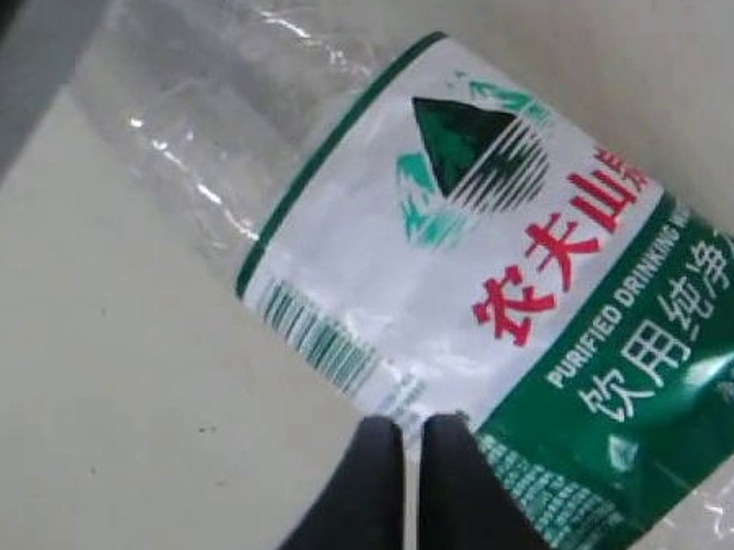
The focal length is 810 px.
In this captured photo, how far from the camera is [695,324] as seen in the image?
136mm

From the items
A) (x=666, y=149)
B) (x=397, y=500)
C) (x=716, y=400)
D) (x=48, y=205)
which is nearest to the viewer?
(x=397, y=500)

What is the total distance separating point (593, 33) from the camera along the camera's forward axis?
0.174m

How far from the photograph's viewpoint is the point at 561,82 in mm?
178

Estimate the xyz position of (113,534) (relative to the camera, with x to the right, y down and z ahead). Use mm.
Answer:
(-73, 75, 242)

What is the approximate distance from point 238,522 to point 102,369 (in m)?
0.057

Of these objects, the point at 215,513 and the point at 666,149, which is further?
the point at 215,513

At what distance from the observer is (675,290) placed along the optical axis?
0.137 meters

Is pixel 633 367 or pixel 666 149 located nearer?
pixel 633 367

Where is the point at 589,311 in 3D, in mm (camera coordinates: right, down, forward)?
(38, 6, 137)

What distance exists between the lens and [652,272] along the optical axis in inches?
5.43

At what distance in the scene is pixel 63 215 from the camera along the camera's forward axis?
0.225 m

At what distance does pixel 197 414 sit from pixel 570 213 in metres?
0.127

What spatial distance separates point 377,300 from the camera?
150 millimetres

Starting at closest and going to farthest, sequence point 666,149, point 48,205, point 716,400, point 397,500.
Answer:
point 397,500 < point 716,400 < point 666,149 < point 48,205

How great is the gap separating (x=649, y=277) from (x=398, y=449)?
2.35 inches

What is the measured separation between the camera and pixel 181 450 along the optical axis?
0.229 m

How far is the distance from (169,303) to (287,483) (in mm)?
58

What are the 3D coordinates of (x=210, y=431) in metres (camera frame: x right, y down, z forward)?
(-0.042, 0.043, 0.225)

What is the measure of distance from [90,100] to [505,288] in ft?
0.419

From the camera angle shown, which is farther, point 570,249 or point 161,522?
point 161,522

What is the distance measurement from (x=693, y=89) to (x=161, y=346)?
0.149 meters

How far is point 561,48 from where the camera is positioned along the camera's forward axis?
6.95 inches
